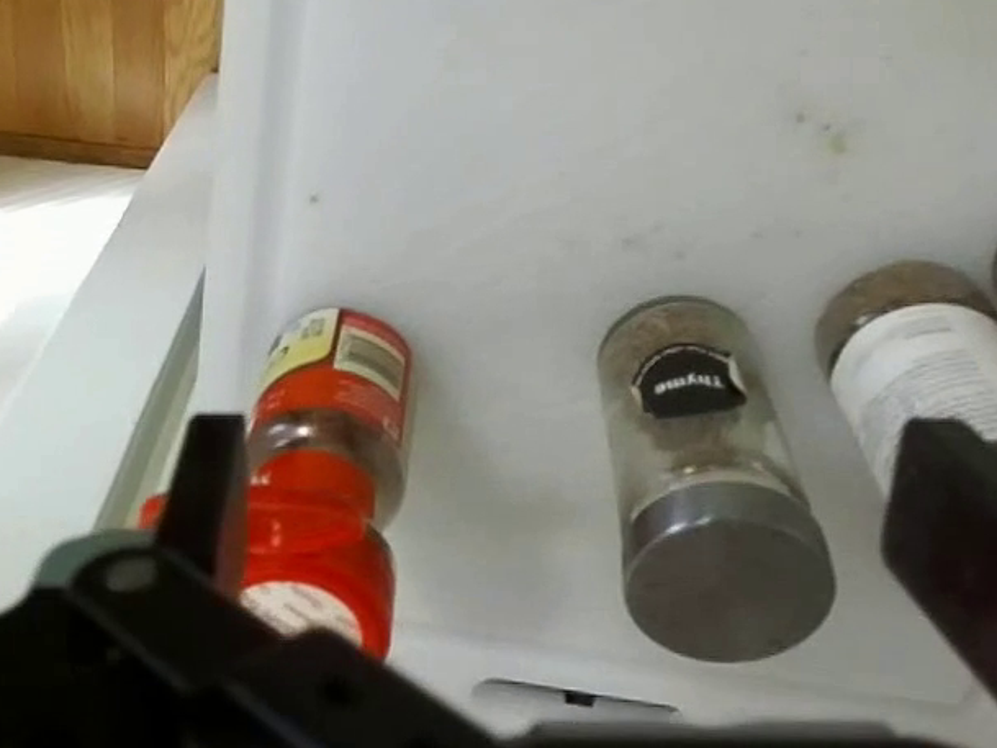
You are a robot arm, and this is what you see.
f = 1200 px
the grey-lidded Thyme bottle located at column 726, row 558 aperture needed - 3.8 cm
the grey-lidded Thyme bottle located at column 726, row 558 distance from lens - 25.4 cm
